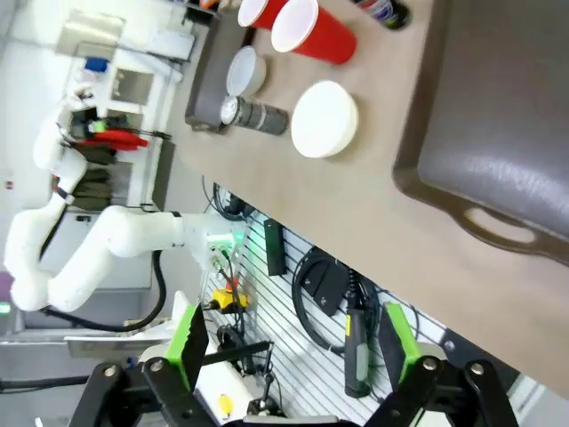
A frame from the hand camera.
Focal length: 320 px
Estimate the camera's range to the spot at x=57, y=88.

Somewhere near 103.9 inches.

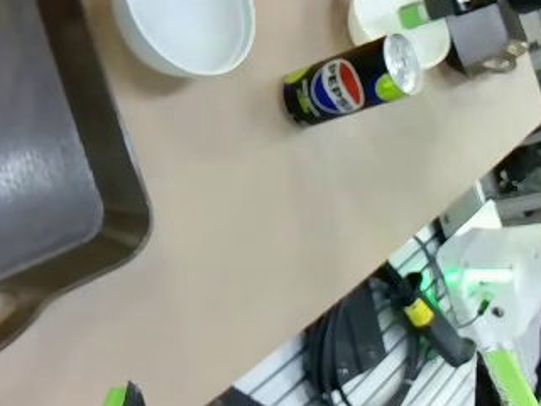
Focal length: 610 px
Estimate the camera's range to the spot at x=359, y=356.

Somewhere near 29.3 inches.

